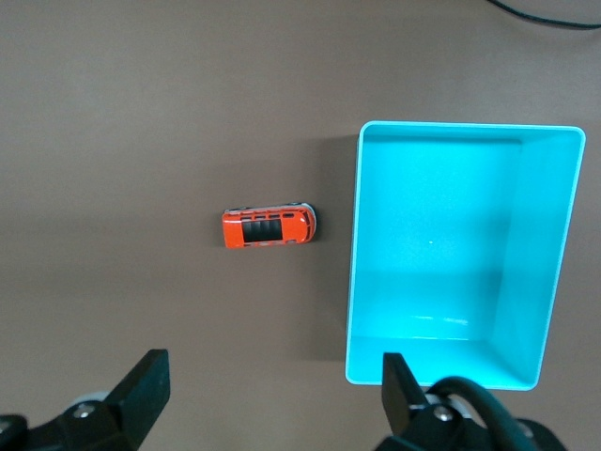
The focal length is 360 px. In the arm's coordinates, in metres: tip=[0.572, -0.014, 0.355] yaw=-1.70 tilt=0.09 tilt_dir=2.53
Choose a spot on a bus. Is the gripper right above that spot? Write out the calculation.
Bus: pixel (269, 226)
Spot straight below the gripper: (302, 226)
Error right in the picture: about -0.040 m
Error up in the picture: about 0.000 m
Picture right, in the arm's axes = (cos(yaw), sin(yaw)) = (cos(-1.70), sin(-1.70)) = (-0.129, -0.992)
Picture up, in the arm's axes = (-sin(yaw), cos(yaw)) = (0.992, -0.129)
Move = error right * picture right + error up * picture up = -0.040 * (-0.129, -0.992) + 0.000 * (0.992, -0.129) = (0.005, 0.040) m
Goal = tip + move = (0.572, -0.014) + (0.005, 0.040) = (0.577, 0.026) m
Length of the move = sqrt(0.005^2 + 0.040^2) = 0.040 m
Lined up (within 0.02 m)? 0.040 >= 0.02, so no
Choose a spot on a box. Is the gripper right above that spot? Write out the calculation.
Box: pixel (460, 225)
Spot straight below the gripper: (302, 226)
Error right in the picture: about 0.220 m
Error up in the picture: about -0.009 m
Picture right, in the arm's axes = (cos(yaw), sin(yaw)) = (cos(-1.70), sin(-1.70)) = (-0.129, -0.992)
Picture up, in the arm's axes = (-sin(yaw), cos(yaw)) = (0.992, -0.129)
Move = error right * picture right + error up * picture up = 0.220 * (-0.129, -0.992) + (-0.009) * (0.992, -0.129) = (-0.037, -0.217) m
Goal = tip + move = (0.572, -0.014) + (-0.037, -0.217) = (0.535, -0.231) m
Length of the move = sqrt((-0.037)^2 + (-0.217)^2) = 0.220 m
Lined up (within 0.02 m)? 0.220 >= 0.02, so no
